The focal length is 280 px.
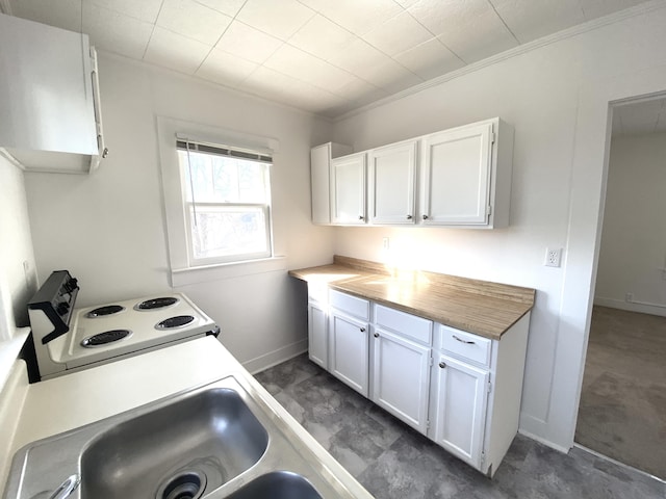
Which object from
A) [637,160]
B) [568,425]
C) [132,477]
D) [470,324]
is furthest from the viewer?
[637,160]

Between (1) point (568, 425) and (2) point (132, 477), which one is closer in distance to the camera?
(2) point (132, 477)

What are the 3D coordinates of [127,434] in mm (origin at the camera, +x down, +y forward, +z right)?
(571, 862, -635)

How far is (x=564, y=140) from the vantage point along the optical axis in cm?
163

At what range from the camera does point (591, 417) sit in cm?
197

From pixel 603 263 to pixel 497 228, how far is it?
13.0 feet

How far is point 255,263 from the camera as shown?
253cm

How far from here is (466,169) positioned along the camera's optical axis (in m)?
1.73

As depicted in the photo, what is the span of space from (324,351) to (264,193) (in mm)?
1530

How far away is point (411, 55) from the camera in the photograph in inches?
70.7

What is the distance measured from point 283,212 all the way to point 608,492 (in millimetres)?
2795

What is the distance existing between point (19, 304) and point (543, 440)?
9.64 ft

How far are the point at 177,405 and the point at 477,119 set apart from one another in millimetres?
2343

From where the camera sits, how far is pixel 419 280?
2348 millimetres

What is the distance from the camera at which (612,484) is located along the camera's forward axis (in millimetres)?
1500

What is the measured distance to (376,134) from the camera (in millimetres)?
2600

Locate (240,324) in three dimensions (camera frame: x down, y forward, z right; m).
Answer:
(0.68, 2.50, -0.83)

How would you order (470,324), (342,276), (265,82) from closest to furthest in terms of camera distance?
(470,324) → (265,82) → (342,276)

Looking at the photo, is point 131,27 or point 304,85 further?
point 304,85

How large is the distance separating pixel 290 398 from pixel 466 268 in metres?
1.70

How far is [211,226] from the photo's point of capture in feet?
7.61

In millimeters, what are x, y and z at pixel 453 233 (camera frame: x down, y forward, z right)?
(-123, 2133, 919)

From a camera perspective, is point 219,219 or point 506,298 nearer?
point 506,298
